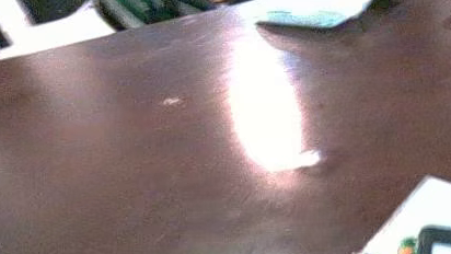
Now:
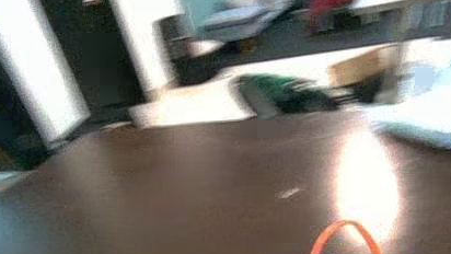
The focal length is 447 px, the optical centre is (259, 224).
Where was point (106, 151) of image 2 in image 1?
out of view
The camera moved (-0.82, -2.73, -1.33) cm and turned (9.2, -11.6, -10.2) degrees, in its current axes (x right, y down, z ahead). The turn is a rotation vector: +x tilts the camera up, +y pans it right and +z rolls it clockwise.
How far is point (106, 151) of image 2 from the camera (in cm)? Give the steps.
Match in image 1: out of view, so can't triangulate
Depth ~ 87.2 cm
